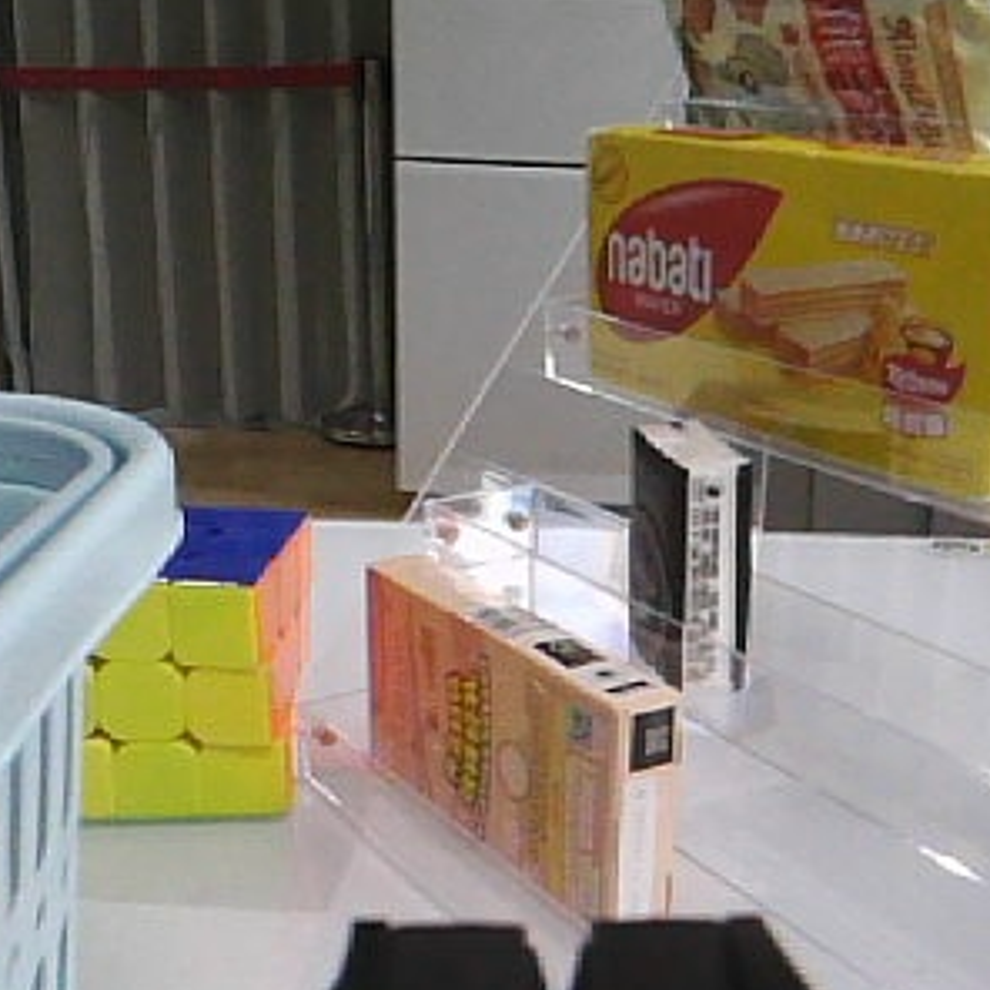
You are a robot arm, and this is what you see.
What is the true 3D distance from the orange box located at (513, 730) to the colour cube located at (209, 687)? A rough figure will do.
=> It comes to 11 cm.
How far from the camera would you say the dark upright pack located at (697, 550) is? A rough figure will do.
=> 49 cm.
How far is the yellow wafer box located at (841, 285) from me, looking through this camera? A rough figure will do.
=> Somewhere near 49 cm.
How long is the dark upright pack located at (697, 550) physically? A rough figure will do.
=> 8 cm or so.
